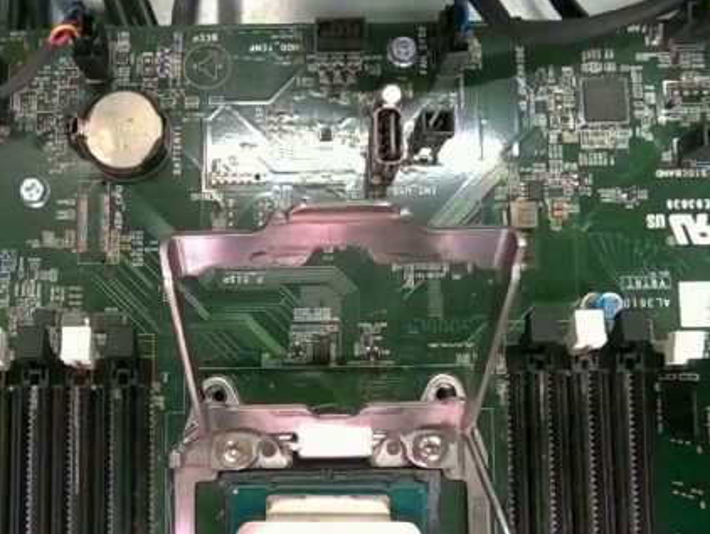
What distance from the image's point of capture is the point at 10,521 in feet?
0.49

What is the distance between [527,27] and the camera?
0.552 ft

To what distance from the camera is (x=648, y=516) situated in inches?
6.27

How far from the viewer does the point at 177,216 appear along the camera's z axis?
167mm

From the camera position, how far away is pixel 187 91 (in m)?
0.17

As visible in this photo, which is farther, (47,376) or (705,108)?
(705,108)

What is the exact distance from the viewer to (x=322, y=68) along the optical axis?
0.18 meters

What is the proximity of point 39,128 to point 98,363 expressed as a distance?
64 millimetres

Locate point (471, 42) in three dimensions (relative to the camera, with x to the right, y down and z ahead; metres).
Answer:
(0.030, -0.058, 0.181)

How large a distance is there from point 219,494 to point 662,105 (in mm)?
149

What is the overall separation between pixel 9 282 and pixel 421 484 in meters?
0.11

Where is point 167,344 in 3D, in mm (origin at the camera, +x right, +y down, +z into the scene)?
(-46, 19, 161)

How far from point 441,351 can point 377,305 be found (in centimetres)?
1.9

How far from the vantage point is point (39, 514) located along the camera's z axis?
0.492 ft

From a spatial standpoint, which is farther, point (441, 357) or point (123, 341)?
point (441, 357)

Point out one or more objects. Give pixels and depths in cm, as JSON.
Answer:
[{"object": "round battery", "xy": [123, 130], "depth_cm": 16.3}, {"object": "cover", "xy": [261, 250], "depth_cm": 16.7}]

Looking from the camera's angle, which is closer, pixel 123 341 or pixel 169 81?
pixel 123 341

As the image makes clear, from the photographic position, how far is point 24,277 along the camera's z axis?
0.16 meters
